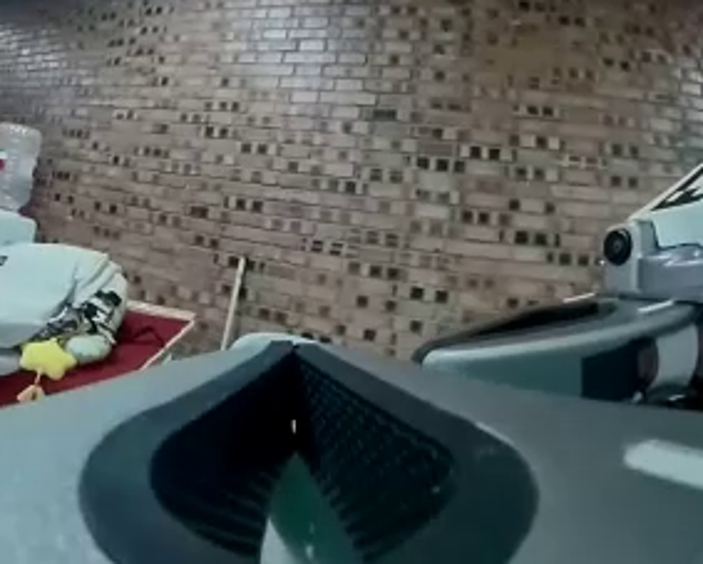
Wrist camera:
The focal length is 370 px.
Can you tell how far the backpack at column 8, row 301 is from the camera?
543 mm.
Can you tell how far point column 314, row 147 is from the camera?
1391 mm.
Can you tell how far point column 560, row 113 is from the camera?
1271 mm.
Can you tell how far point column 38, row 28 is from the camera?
1490 mm.
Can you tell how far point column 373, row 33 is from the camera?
1309 mm.
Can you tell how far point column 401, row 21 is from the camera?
1291 mm.
